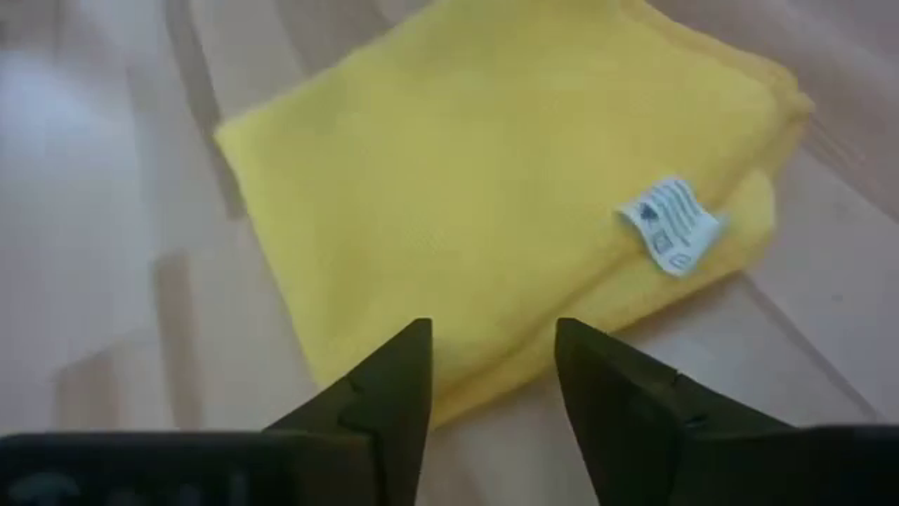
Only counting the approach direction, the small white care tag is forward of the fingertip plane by 0.8 in.
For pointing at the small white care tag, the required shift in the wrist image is up.
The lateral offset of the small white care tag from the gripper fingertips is 1.9 in right.
